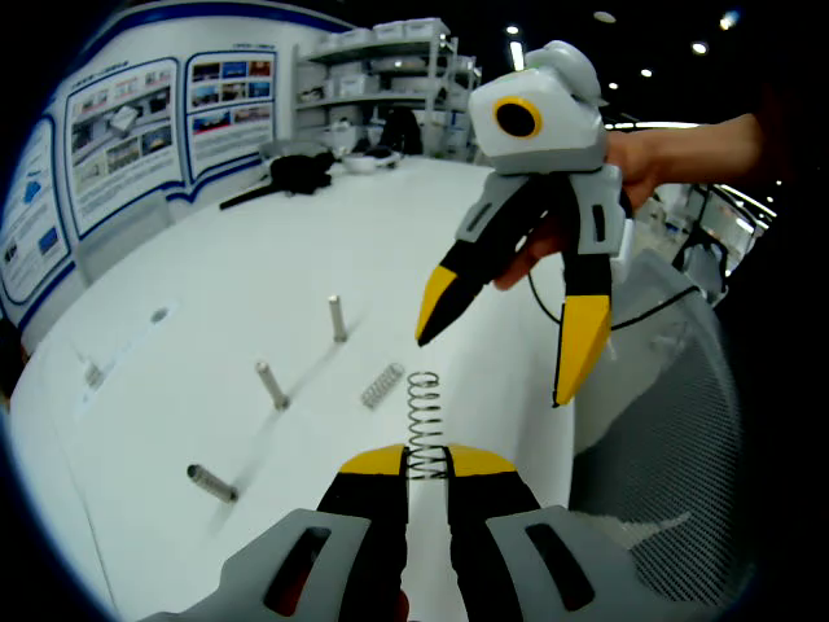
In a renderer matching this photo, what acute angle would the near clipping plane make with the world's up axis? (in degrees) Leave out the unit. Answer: 39
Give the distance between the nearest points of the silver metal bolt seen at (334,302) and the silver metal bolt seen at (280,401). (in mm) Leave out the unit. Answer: 90
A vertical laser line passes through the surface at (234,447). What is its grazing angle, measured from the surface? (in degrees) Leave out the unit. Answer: 90
